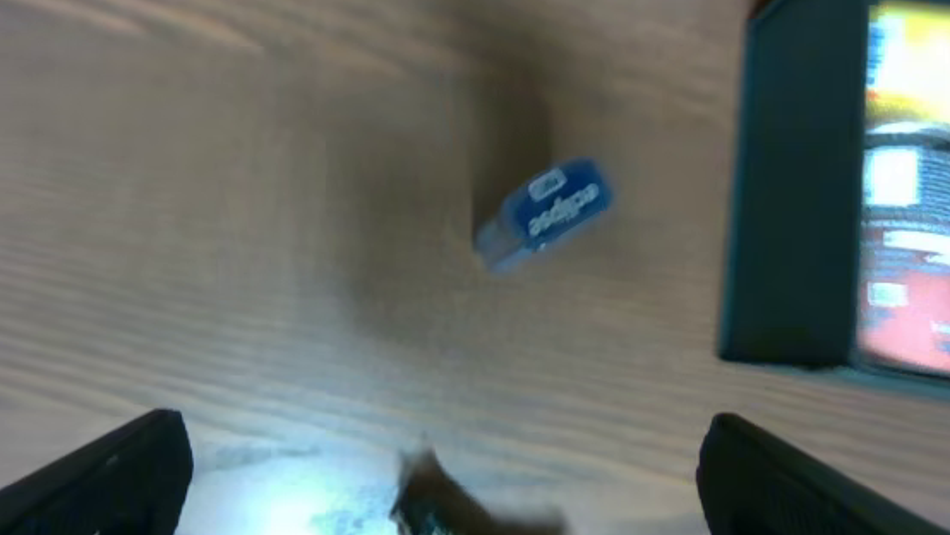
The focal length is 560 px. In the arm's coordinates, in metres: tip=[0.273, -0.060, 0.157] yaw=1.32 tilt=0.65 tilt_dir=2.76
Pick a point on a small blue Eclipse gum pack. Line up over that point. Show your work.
Small blue Eclipse gum pack: at (547, 210)
Going straight down, the gripper lands at: (403, 383)
Offset right in the image ≈ 0.046 m
Offset up in the image ≈ 0.063 m
Image right, in the arm's axes = (cos(yaw), sin(yaw)) = (cos(1.32), sin(1.32)) = (0.248, 0.969)
Image up, in the arm's axes = (-sin(yaw), cos(yaw)) = (-0.969, 0.248)
Move = offset right × image right + offset up × image up = 0.046 × (0.248, 0.969) + 0.063 × (-0.969, 0.248) = (-0.050, 0.060) m
Goal = tip + move = (0.273, -0.060) + (-0.050, 0.060) = (0.223, 0.000) m
Distance to move = √((-0.050)² + 0.060²) = 0.078 m
Lined up already (within 0.02 m)? 0.078 ≥ 0.02, so no
